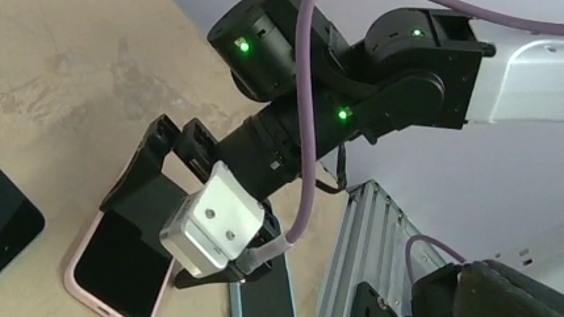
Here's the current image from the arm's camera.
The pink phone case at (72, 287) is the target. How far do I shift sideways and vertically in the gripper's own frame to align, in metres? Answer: left by 0.104 metres; down by 0.201 metres
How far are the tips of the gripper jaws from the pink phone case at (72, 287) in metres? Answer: roughly 0.305 metres
